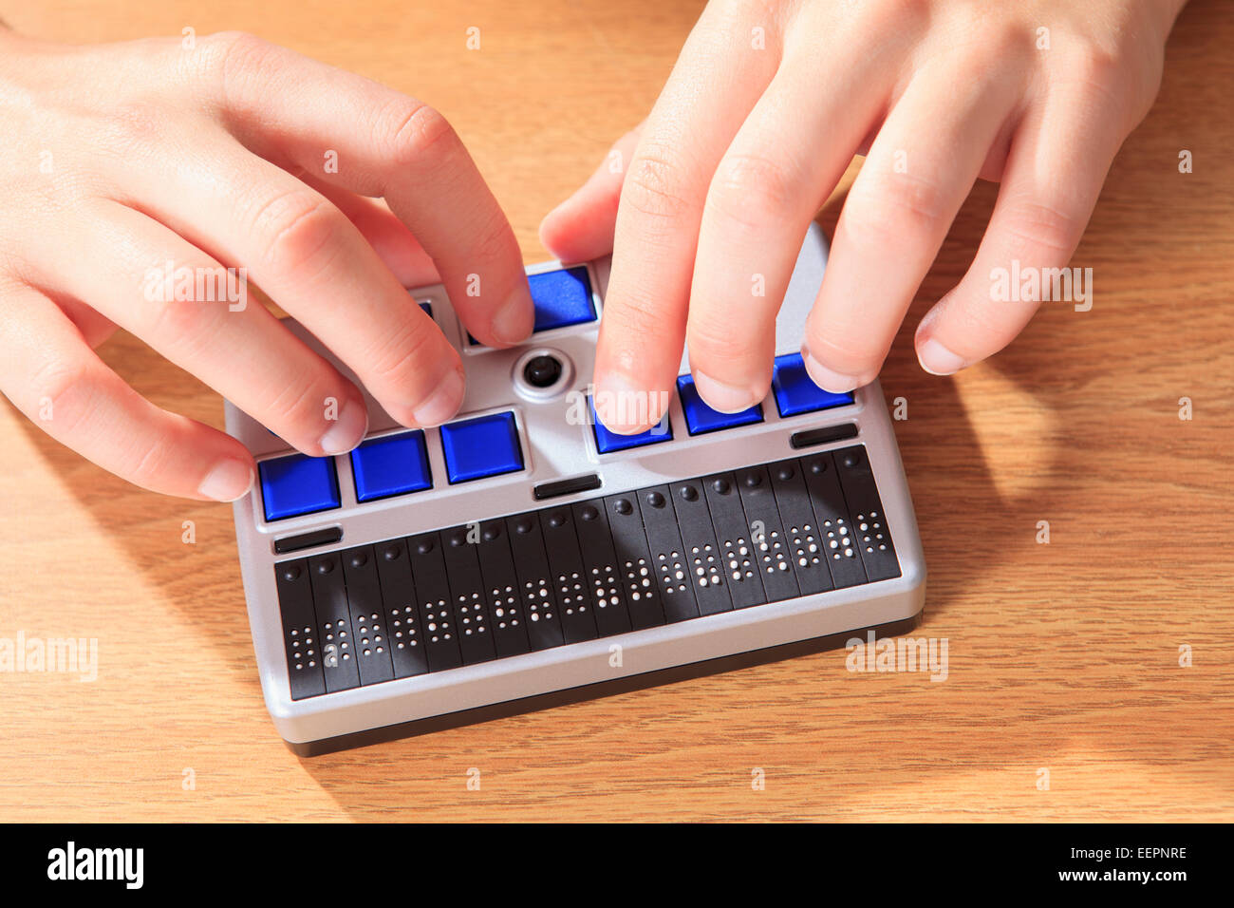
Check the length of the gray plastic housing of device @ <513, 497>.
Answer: Around 0.125 meters.
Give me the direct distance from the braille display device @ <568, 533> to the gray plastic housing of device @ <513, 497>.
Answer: Around 0.013 meters.
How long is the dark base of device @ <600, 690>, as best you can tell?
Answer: Around 0.120 meters.
